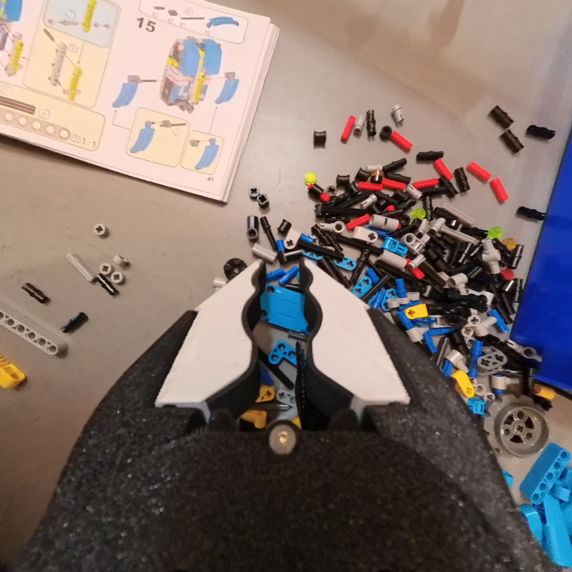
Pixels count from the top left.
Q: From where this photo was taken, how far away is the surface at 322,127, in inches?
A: 6.5 inches.
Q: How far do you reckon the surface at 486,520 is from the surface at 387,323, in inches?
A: 2.1 inches.
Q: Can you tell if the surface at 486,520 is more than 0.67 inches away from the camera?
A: Yep.
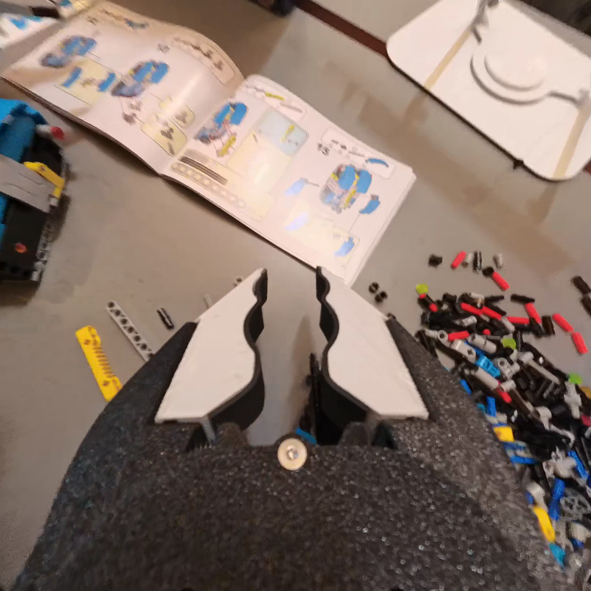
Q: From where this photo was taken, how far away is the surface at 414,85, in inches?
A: 9.9 inches.
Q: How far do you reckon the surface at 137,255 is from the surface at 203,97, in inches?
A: 6.0 inches.
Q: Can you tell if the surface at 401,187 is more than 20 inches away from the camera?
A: Nope.
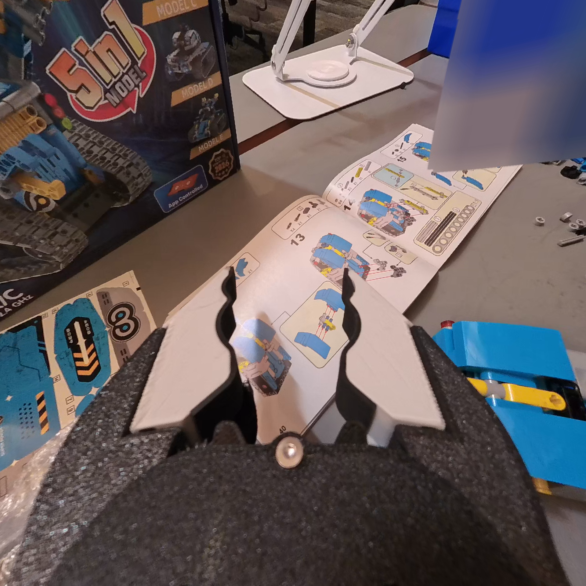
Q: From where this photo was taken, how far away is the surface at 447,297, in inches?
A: 7.5 inches.
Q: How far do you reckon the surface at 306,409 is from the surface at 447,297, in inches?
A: 5.4 inches.
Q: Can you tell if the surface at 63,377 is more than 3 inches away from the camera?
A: Yep.
